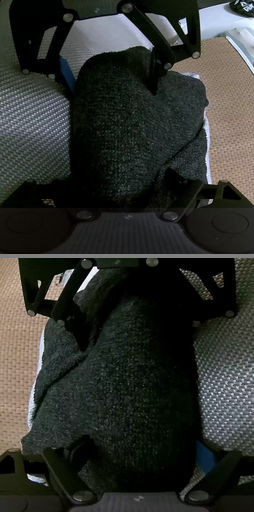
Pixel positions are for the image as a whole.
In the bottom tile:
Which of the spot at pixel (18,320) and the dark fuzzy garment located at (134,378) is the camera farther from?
spot at pixel (18,320)
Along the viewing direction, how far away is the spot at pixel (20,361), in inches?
16.1
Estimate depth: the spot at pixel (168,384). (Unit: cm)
12.6
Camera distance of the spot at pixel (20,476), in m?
0.067
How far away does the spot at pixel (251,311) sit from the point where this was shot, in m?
0.105
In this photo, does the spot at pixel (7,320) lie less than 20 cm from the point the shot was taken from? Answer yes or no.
no
